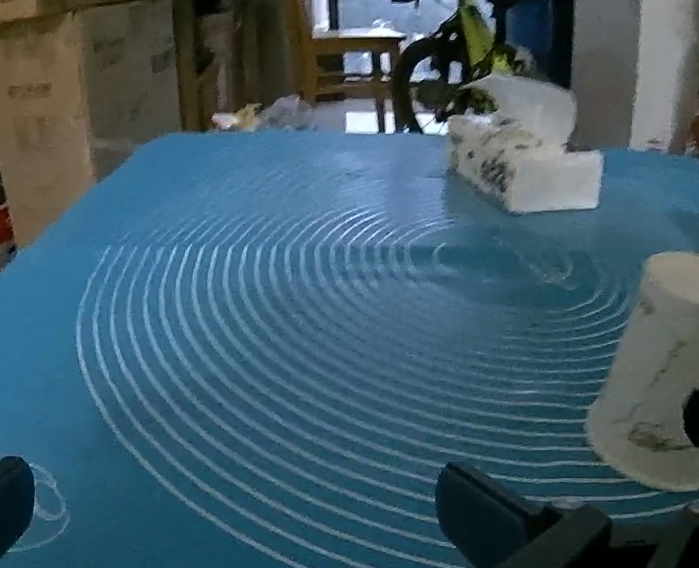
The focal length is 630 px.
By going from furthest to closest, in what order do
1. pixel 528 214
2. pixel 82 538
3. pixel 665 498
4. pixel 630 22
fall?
pixel 630 22
pixel 528 214
pixel 665 498
pixel 82 538

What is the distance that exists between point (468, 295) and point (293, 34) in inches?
79.45

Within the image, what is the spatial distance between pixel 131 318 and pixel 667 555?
0.309 m

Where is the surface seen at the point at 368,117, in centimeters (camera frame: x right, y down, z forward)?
(9.9, -74.9, 277.4)

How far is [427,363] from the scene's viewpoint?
0.304 metres

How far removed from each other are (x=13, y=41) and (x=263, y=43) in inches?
52.75

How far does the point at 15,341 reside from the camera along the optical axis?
309 mm

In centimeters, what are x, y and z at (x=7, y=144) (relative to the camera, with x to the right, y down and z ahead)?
(-65.2, -28.2, 107.3)

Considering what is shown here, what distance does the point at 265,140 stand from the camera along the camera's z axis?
0.682 metres

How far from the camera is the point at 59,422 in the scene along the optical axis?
25.1 centimetres

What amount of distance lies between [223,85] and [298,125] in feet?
1.040

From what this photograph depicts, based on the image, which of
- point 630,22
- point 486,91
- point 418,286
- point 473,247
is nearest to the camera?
point 418,286

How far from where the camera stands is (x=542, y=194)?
1.597 feet

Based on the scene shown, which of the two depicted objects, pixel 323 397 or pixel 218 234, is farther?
pixel 218 234

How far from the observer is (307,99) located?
2187mm

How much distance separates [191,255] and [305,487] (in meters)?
0.221

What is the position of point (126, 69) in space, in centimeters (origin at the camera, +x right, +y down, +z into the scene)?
(-42.4, -42.9, 113.1)

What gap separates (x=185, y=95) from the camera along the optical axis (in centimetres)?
145.0

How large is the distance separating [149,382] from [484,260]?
0.759ft

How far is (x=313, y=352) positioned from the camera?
311 mm

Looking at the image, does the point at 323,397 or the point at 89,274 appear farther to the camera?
the point at 89,274

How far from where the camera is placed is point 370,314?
345 mm

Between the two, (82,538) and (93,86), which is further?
(93,86)
